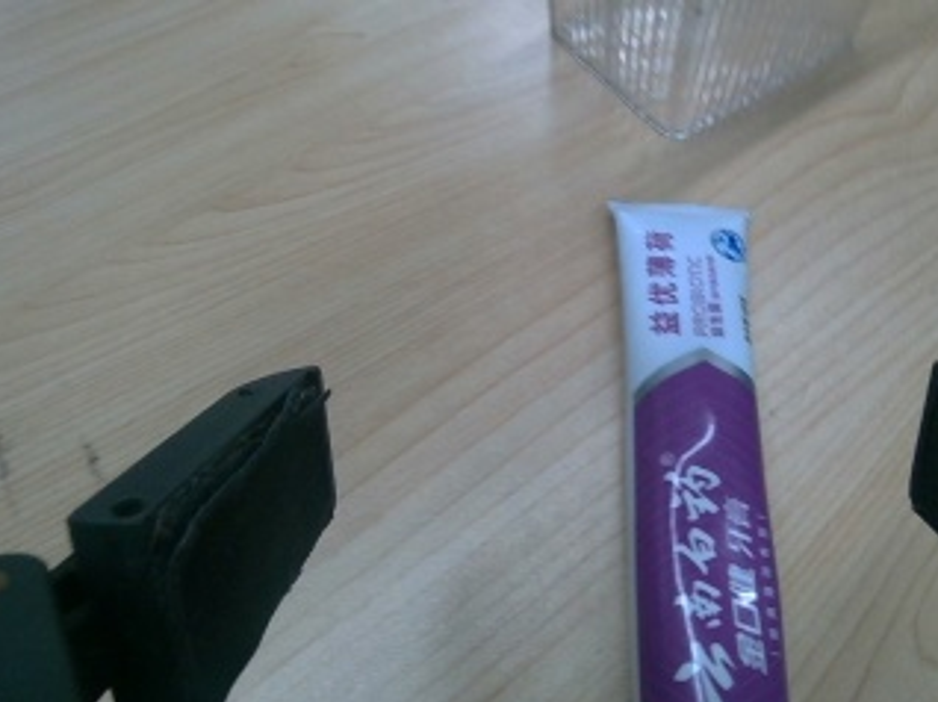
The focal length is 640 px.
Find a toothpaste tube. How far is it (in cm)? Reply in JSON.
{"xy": [703, 555], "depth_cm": 14.3}
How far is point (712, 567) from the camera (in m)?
0.142
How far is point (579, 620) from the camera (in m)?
0.155
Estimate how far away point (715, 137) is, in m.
0.233
